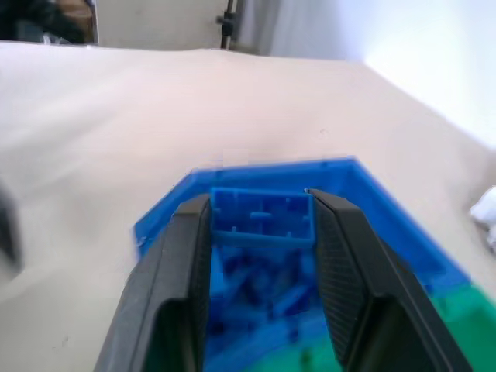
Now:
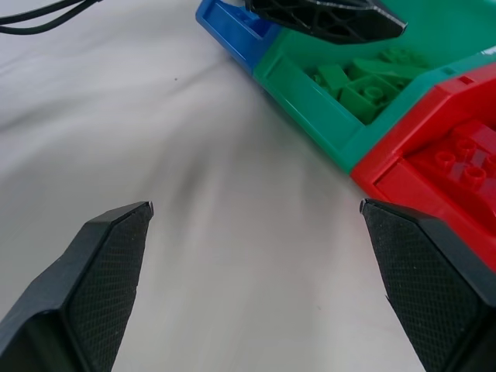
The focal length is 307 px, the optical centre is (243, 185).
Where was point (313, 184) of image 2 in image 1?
out of view
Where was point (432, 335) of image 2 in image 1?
on the gripper
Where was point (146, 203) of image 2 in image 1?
on the gripper
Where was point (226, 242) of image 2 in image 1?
out of view
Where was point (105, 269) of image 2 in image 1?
on the gripper
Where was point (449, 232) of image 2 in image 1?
on the gripper
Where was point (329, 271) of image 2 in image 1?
out of view
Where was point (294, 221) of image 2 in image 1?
out of view
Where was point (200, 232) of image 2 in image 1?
out of view
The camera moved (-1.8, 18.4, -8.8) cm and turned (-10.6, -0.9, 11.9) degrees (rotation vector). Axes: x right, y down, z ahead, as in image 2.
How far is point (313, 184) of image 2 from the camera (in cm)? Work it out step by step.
In image 1: out of view, so can't triangulate
Depth ≈ 21.3 cm
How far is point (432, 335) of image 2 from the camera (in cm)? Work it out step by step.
In image 1: it moves with the camera, so can't triangulate
Depth ≈ 6.6 cm
